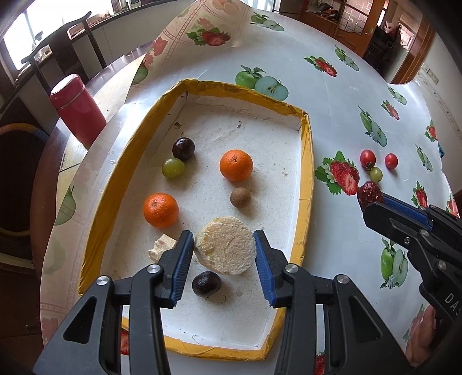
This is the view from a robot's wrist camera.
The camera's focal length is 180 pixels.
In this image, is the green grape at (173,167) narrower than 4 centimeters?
Yes
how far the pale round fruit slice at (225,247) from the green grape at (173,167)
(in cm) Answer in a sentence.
In the real scene, the pale round fruit slice at (225,247) and the green grape at (173,167) are separated by 11.7 centimeters, point to point.
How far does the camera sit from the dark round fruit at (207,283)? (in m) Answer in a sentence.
Looking through the camera, the dark round fruit at (207,283) is about 0.139 meters away.
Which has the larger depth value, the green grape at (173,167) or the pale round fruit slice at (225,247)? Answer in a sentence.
Depth comparison of the green grape at (173,167) and the pale round fruit slice at (225,247): the farther is the green grape.
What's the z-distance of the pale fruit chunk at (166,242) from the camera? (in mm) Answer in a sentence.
Along the camera's viewing axis, the pale fruit chunk at (166,242) is 148 millimeters out.
